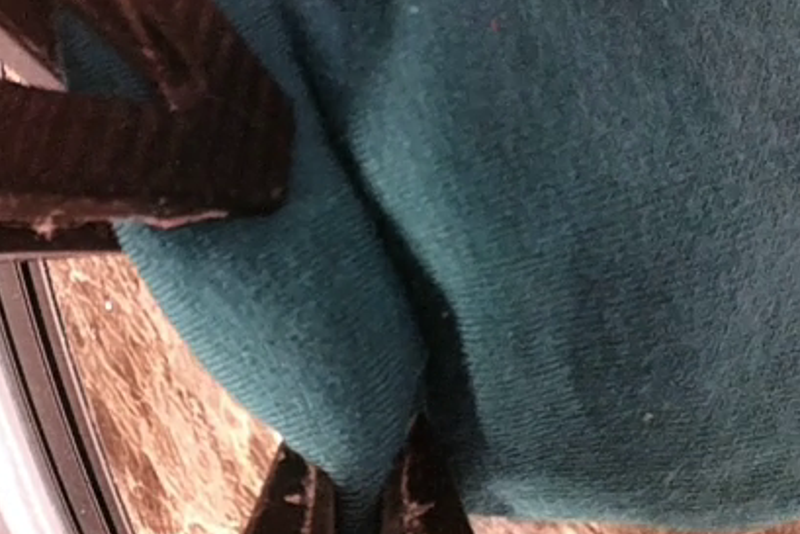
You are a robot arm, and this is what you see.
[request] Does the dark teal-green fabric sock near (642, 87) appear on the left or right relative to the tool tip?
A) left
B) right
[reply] B)
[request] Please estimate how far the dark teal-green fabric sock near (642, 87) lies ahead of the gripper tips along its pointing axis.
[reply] 0.4 in
